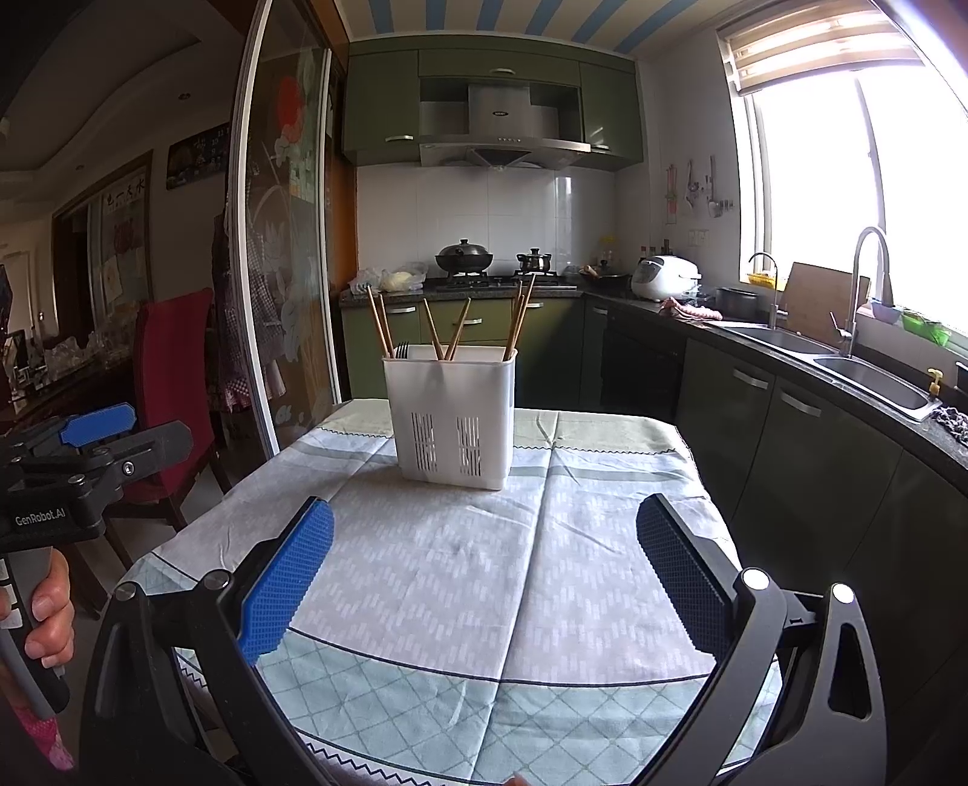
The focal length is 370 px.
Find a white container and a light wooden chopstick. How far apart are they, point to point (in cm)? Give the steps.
White container: at (452, 413), depth ≈ 40.1 cm
Light wooden chopstick: at (388, 356), depth ≈ 39.9 cm
Difference in the image plane ≈ 9.4 cm
Depth difference = 40.1 − 39.9 = 0.2 cm
Straight-line distance = √(difference in the image plane² + depth difference²) = √(9.4² + 0.2²) = 9.4 cm
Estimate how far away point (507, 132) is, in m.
1.712
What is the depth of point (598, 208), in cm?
221.3
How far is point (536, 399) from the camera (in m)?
2.085
